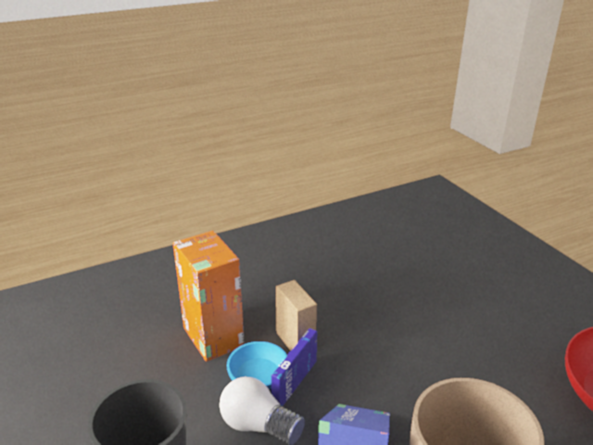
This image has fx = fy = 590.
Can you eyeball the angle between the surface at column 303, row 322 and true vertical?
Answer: approximately 0°
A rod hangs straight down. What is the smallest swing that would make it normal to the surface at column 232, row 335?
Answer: approximately 90°
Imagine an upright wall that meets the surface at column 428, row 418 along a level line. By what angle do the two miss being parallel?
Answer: approximately 2°
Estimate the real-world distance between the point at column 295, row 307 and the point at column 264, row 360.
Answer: approximately 0.071 m
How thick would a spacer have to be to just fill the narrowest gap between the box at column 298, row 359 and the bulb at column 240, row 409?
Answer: approximately 0.004 m
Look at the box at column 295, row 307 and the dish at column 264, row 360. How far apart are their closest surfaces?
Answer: approximately 0.015 m
